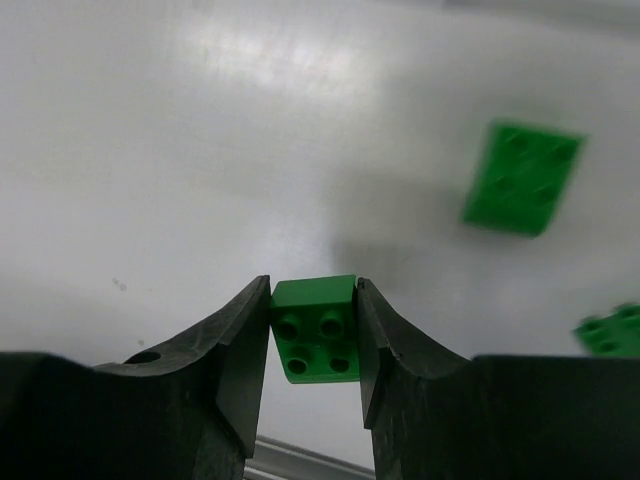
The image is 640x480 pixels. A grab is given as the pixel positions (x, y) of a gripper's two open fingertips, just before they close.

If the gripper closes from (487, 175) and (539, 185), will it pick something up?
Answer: No

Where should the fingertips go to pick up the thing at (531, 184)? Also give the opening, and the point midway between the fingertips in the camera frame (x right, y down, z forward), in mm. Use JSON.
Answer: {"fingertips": [[450, 168], [578, 192]], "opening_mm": 54, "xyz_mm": [79, -24, 167]}

